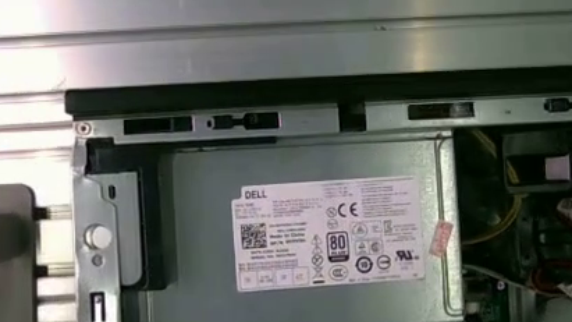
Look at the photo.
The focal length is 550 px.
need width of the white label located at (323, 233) Roughly 0.043 m
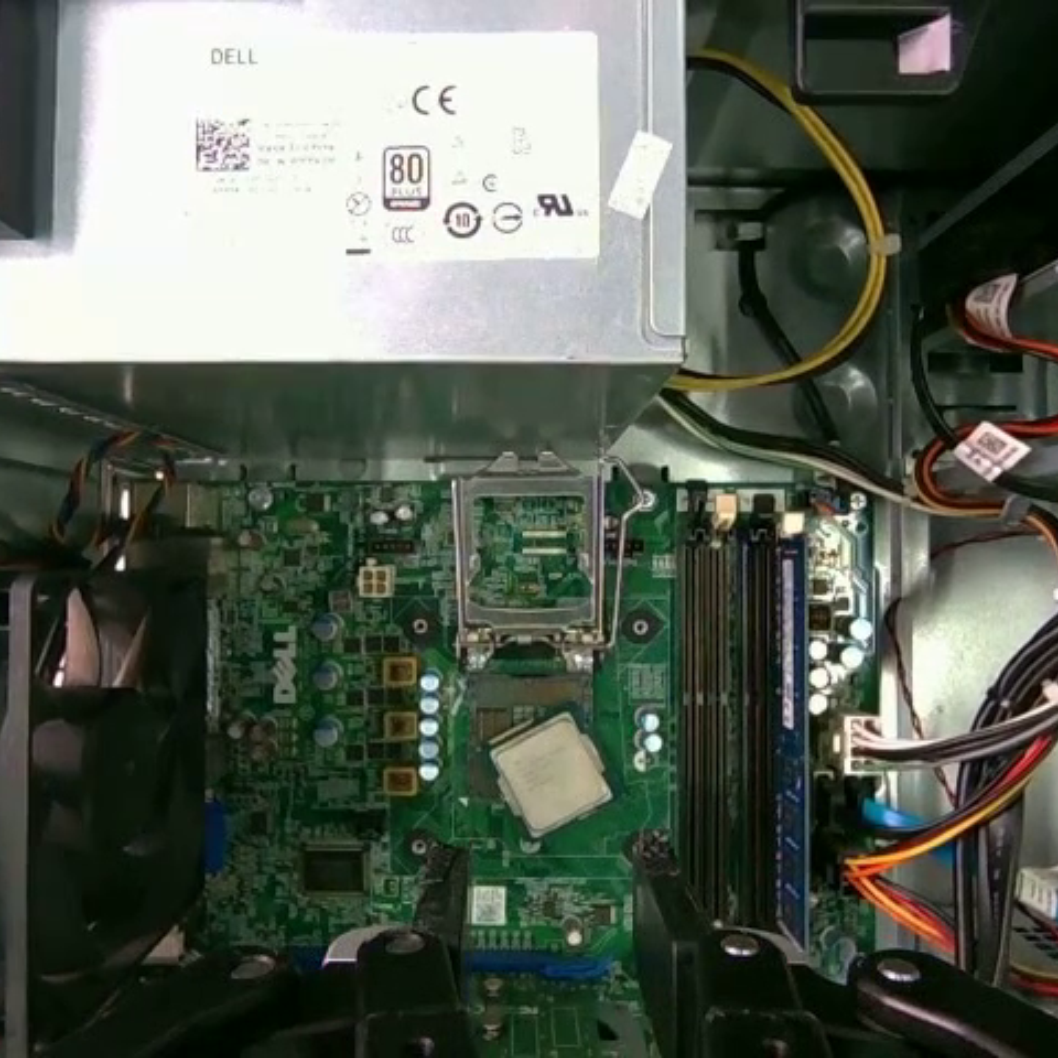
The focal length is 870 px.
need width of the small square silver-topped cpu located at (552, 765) Roughly 0.034 m
